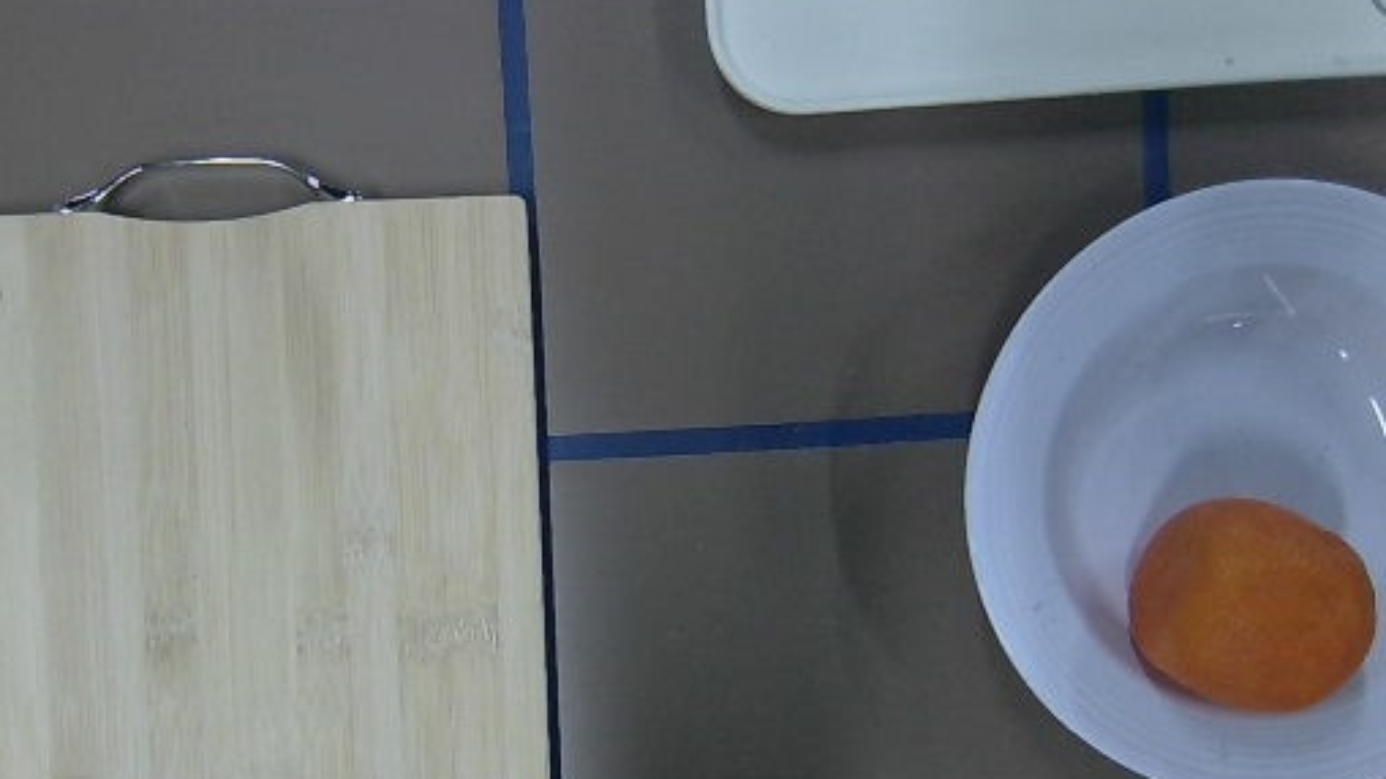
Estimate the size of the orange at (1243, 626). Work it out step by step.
True size ≈ 7.0 cm
Edge pixels: (1207, 699), (1298, 517)
Apparent size = √((1298 - 1207)² + (699 - 517)²) = 203 px
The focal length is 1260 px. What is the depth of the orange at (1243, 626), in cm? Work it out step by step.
Depth = focal length × true size / apparent size = 1260 × 7.0 / 203 = 43.4 cm
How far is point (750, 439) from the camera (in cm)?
48.4
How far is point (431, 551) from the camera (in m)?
0.48
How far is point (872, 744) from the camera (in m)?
0.49
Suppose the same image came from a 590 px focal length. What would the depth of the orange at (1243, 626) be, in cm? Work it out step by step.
Depth = focal length × true size / apparent size = 590 × 7.0 / 203 = 20.3 cm
